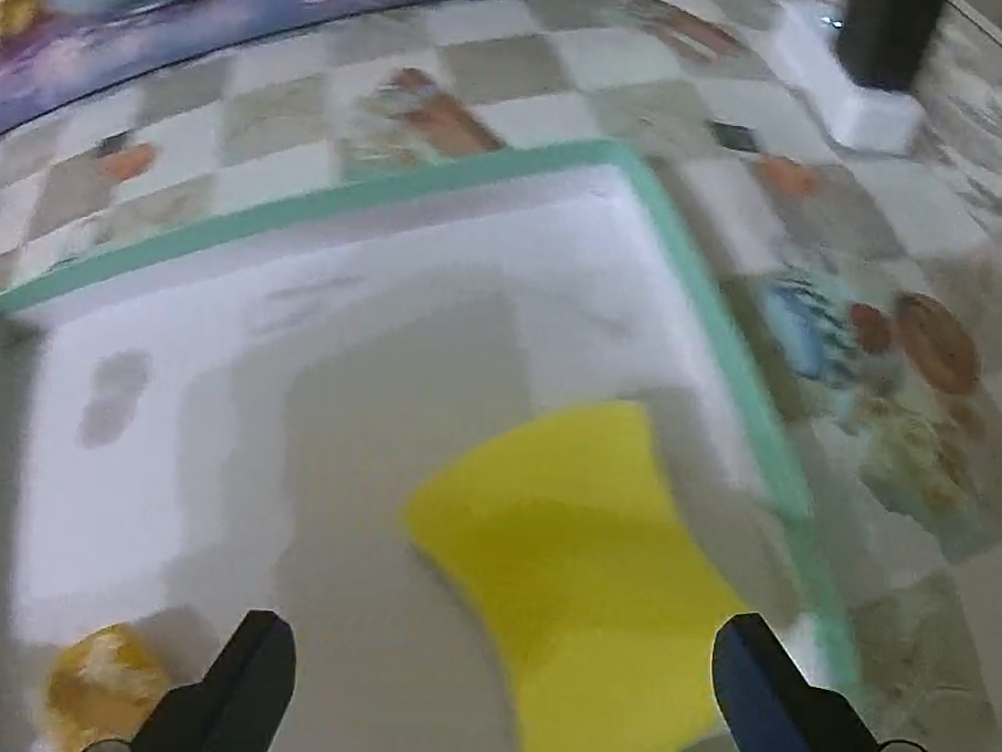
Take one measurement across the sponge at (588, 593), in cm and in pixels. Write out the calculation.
Physical size ~ 6.2 cm
Opposite edges: (492, 639), (695, 544)
Size in pixels = sqrt((695 - 492)**2 + (639 - 544)**2) = 224 px
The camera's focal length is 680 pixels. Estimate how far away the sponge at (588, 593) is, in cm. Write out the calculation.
Depth = focal length * physical size / size in pixels = 680 * 6.2 / 224 = 18.8 cm
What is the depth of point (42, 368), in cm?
25.1
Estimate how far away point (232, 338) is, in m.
0.250
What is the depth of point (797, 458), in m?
0.219
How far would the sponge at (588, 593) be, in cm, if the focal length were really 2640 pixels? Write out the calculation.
Depth = focal length * physical size / size in pixels = 2640 * 6.2 / 224 = 73.1 cm
